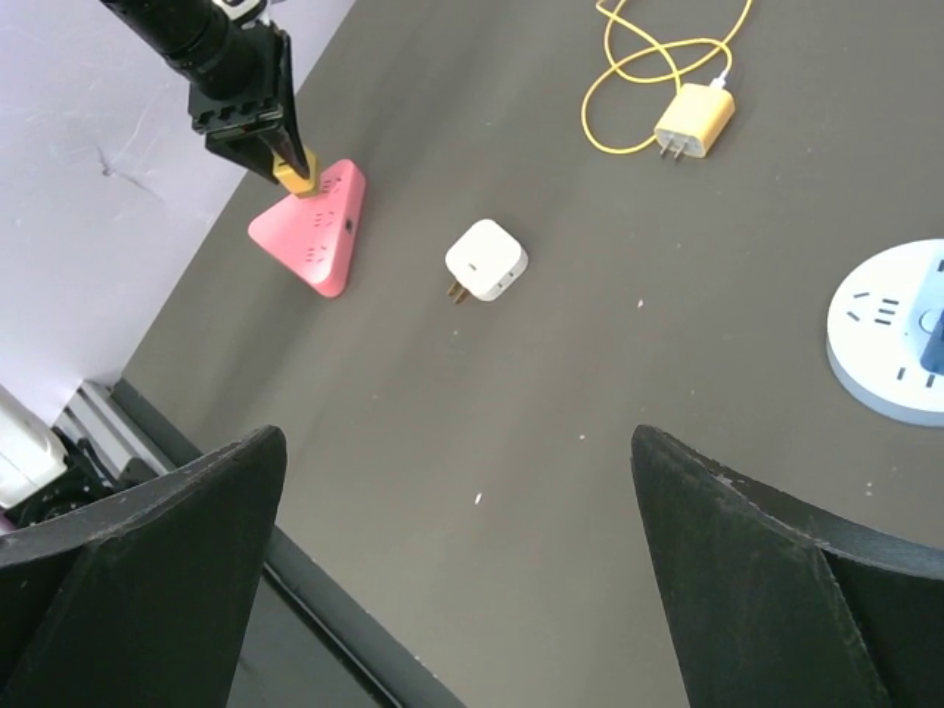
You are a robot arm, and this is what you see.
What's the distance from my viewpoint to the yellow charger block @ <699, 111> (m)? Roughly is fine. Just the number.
0.43
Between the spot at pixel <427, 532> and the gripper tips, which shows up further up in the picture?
the gripper tips
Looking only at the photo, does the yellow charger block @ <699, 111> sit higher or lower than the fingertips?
higher
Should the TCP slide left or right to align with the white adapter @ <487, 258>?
right
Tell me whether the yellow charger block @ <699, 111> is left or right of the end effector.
right
